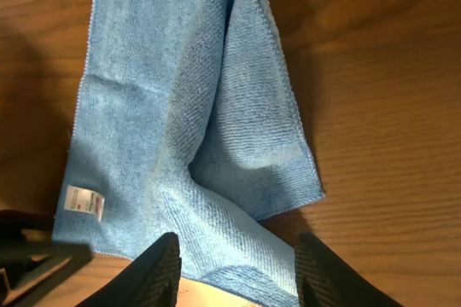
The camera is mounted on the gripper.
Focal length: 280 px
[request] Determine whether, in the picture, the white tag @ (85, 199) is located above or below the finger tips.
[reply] Above
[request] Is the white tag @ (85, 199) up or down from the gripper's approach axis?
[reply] Down
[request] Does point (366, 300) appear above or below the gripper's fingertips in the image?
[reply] Below
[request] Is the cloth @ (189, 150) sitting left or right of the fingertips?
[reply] Left
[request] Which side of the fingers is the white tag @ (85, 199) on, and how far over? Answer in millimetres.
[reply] 131mm to the left
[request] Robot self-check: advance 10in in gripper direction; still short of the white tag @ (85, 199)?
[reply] No
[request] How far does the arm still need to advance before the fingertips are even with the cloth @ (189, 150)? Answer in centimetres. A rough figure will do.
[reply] About 8cm
